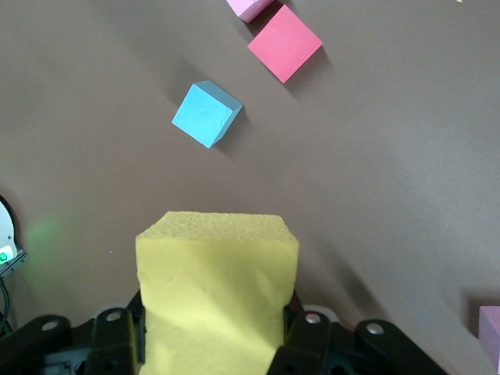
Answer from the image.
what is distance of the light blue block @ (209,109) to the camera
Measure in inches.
16 in
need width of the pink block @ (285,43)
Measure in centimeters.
6 cm
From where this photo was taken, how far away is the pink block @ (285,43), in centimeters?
37 cm
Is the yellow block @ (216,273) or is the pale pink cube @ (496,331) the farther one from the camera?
The pale pink cube
